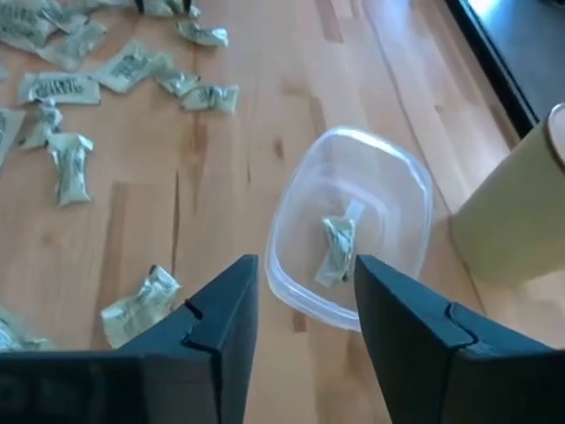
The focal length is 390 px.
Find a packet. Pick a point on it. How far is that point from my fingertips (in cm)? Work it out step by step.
Where the fingertips would meet: pixel (316, 275), depth ≈ 10.9 cm
Packet: pixel (133, 313), depth ≈ 22.4 cm
Forward = object depth - fingertip depth = 22.4 - 10.9 = 11.5 cm
Right of the fingertips ≈ -9.6 cm
Down from the fingertips ≈ 4.2 cm
Straight-line distance = √(forward² + right² + down²) = √(11.5² + (-9.6)² + 4.2²) = 15.6 cm
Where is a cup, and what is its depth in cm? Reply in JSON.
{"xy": [562, 206], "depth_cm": 22.3}
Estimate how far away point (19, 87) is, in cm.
29.7
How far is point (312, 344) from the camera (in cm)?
24.7
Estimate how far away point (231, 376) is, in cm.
6.7
